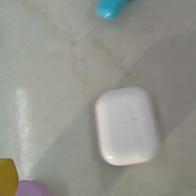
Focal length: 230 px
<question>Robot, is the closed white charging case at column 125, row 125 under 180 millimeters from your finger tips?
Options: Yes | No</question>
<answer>Yes</answer>
